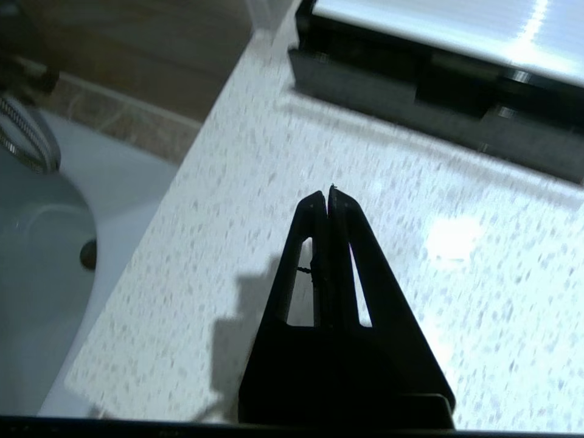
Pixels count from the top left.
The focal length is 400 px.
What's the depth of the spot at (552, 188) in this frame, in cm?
24.8 cm
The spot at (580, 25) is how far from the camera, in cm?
20.1 cm
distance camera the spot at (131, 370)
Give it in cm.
26.5 cm
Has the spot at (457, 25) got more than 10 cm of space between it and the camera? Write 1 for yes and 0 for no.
1
